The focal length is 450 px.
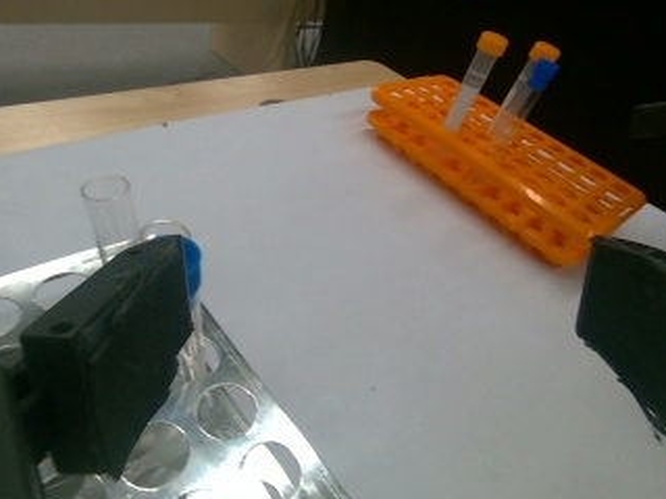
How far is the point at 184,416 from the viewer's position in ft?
0.448

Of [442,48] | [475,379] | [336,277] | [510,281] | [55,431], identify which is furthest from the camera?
[442,48]

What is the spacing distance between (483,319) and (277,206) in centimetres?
16.8

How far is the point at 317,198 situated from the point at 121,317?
0.301 m

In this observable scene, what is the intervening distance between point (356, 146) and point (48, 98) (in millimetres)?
1564

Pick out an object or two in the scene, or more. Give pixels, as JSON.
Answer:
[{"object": "blue-capped tube", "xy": [192, 263]}, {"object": "clear open tube", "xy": [109, 206]}]

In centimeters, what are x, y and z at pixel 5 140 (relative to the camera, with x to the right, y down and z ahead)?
(-25.8, -8.6, 35.2)

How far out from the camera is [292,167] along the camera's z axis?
38.3 centimetres

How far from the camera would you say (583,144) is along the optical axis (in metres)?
1.020

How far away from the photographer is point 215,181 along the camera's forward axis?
0.344 m

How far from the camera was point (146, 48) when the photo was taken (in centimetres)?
201.2

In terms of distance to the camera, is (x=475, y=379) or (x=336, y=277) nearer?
(x=475, y=379)

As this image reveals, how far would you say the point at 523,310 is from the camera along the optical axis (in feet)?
1.045

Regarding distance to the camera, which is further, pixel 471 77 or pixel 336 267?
pixel 471 77

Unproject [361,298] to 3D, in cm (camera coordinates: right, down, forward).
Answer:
(1.8, 3.1, 29.1)

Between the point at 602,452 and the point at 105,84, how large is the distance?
1.932m

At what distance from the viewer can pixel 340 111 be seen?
0.486 metres

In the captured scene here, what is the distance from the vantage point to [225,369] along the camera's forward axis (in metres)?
0.152
